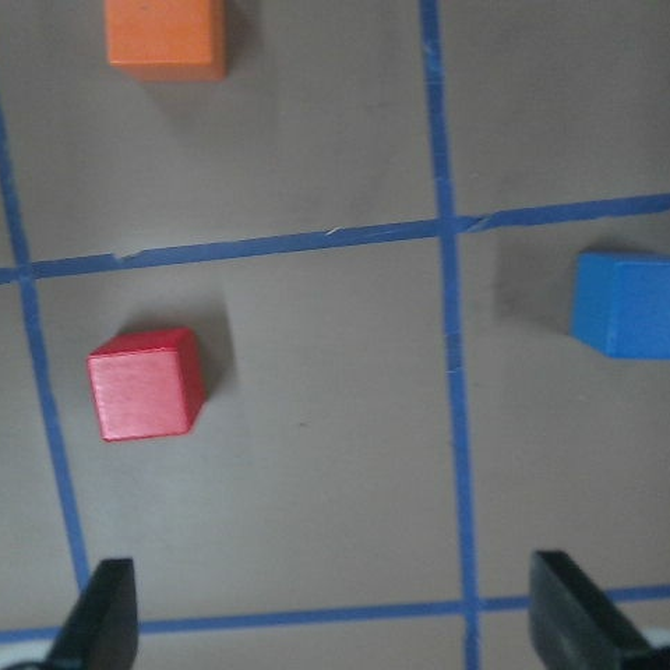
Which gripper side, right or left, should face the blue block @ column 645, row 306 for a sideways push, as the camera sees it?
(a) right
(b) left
a
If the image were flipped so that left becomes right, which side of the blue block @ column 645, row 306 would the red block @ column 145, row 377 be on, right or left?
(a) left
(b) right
b
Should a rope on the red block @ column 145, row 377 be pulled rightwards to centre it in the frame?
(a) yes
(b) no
a
